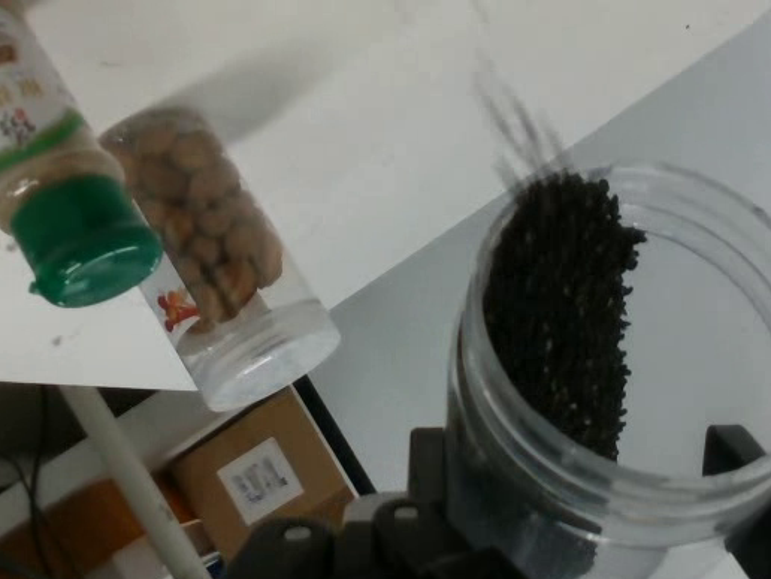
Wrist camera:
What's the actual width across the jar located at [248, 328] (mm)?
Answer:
Approximately 61 mm.
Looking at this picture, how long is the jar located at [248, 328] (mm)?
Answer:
Approximately 130 mm.
